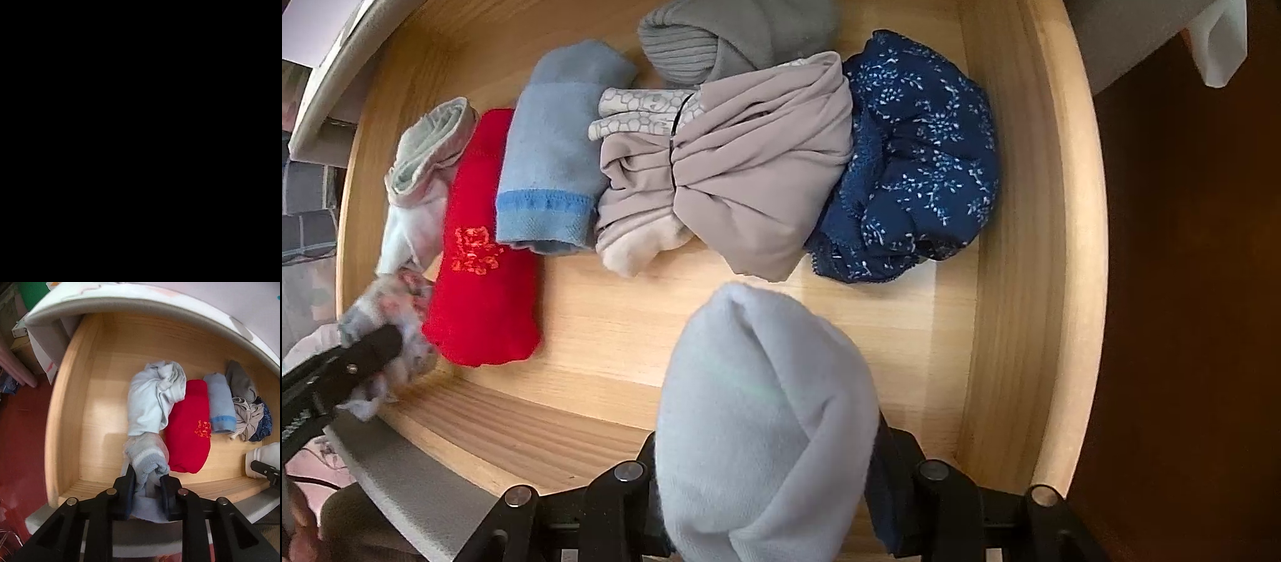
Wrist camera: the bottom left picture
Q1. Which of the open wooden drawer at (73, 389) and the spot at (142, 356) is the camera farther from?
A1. The spot at (142, 356)

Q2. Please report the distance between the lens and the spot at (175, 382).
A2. 13.0 centimeters

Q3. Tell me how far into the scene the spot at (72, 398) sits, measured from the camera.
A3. 13.9 centimeters

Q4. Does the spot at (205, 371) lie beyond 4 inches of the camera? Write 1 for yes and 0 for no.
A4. 1

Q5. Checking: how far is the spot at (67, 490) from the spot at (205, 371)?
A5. 29.4 centimeters

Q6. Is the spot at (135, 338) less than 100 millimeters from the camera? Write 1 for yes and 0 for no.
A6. 0

